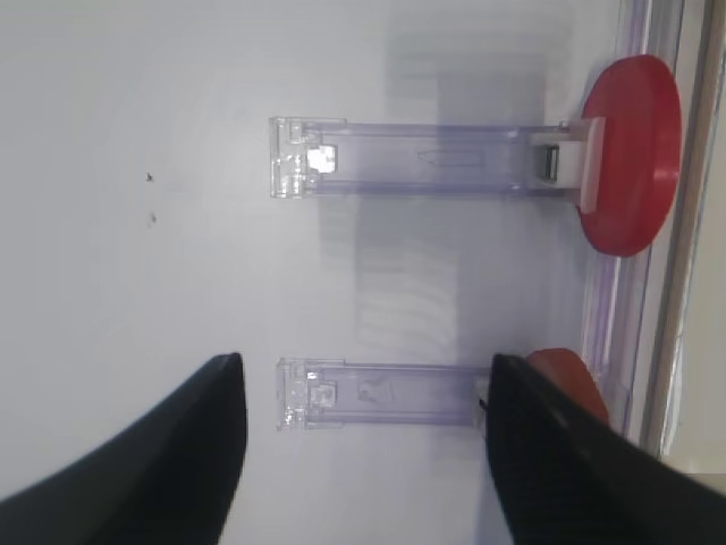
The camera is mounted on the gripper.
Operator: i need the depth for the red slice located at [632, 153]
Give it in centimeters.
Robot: 20.7 centimeters
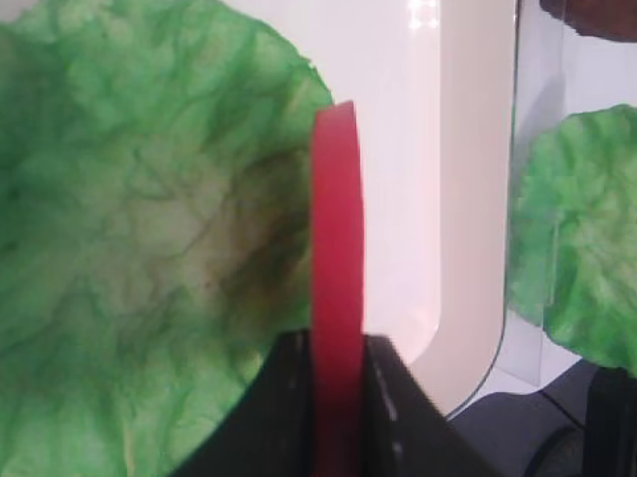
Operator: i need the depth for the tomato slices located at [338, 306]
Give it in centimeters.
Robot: 10.6 centimeters
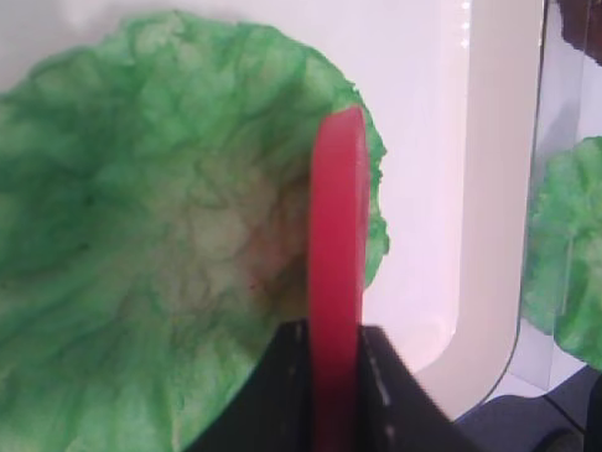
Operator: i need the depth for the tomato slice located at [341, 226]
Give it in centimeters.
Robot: 10.1 centimeters
